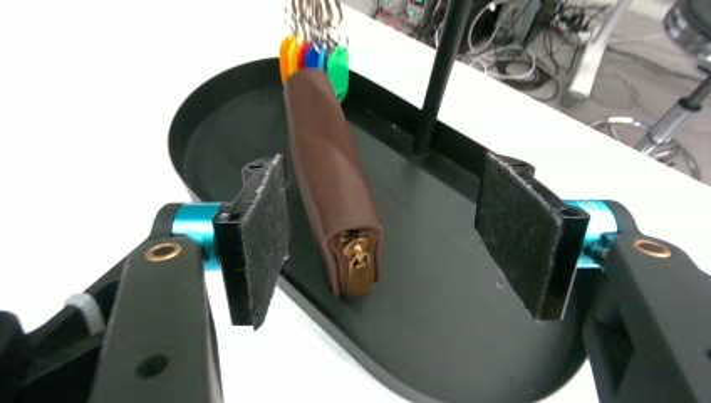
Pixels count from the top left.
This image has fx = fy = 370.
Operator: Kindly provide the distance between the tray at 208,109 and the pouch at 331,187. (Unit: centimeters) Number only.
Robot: 15.8
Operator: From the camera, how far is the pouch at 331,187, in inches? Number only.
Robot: 7.0
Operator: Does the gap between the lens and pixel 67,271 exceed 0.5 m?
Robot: nope
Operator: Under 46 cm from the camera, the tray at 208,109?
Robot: yep
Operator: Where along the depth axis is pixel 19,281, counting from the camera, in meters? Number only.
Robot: 0.206
